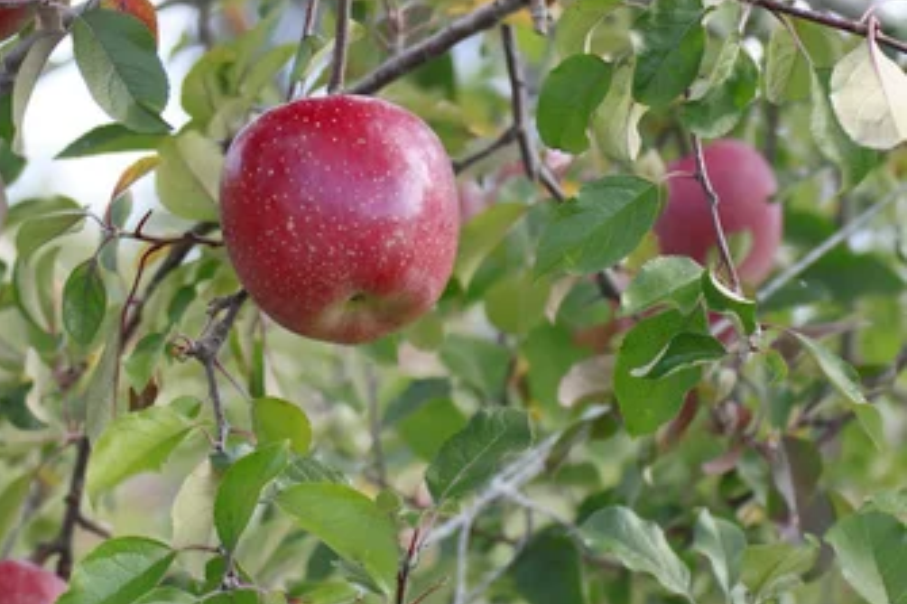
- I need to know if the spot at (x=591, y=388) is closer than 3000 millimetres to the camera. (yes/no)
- Yes
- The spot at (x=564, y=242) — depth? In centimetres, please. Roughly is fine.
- 93 centimetres, roughly.
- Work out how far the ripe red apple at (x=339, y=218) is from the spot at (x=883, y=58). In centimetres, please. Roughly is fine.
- 20 centimetres or so.
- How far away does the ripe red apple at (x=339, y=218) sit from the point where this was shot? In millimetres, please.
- It's 973 millimetres away.
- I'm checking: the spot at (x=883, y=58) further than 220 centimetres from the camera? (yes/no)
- No
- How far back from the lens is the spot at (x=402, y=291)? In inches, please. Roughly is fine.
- Close to 39 inches.
